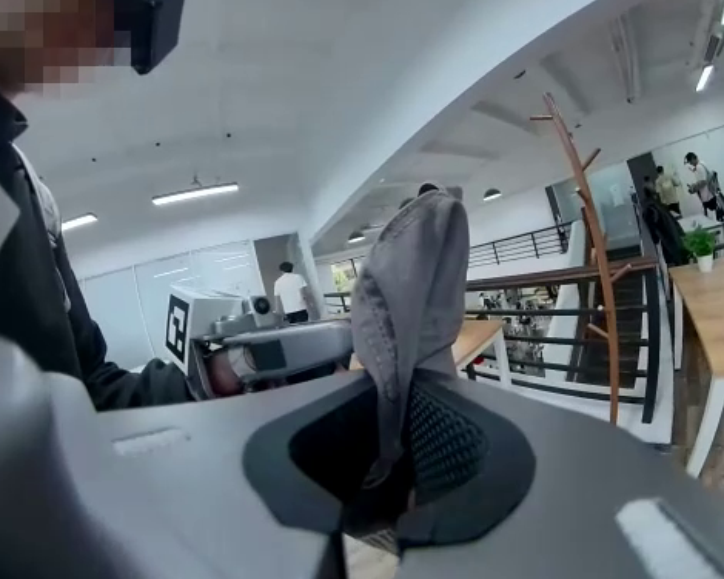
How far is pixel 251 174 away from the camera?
3847mm

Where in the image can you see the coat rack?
[601, 264]

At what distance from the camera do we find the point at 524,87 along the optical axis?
230.4cm

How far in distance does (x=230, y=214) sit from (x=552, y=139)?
24.175 feet

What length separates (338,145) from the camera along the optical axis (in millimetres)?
2589

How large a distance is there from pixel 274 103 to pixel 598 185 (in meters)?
8.131

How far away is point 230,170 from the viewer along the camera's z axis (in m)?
3.620

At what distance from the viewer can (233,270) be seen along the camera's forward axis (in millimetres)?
3943

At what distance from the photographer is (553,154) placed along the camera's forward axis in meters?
4.234

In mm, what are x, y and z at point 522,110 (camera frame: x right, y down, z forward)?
(2965, -3351, 2950)

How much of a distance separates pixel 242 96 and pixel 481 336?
3476 mm

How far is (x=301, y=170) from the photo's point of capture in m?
4.088

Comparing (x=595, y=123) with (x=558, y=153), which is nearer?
(x=595, y=123)

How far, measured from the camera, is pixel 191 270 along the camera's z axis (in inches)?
146.91

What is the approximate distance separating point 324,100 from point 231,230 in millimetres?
2690

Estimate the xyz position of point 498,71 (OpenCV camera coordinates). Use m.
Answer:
(0.679, -1.128, 0.765)

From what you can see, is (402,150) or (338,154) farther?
(338,154)

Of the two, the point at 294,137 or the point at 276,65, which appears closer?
the point at 276,65
